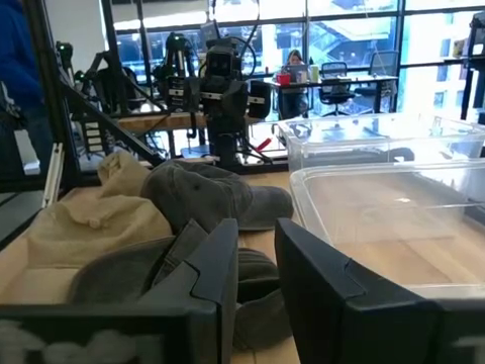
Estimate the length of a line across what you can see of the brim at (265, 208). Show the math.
Physical size: about 6.7 cm
Endpoints: (265, 186), (265, 230)
Size in pixels = 230 - 186 = 44 px
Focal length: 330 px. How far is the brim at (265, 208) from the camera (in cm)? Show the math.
Distance from the camera = focal length * physical size / size in pixels = 330 * 6.7 / 44 = 50.2 cm
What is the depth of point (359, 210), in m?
0.431
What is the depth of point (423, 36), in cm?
445.6
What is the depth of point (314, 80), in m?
4.719
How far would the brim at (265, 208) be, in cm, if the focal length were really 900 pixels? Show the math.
Distance from the camera = focal length * physical size / size in pixels = 900 * 6.7 / 44 = 137.0 cm
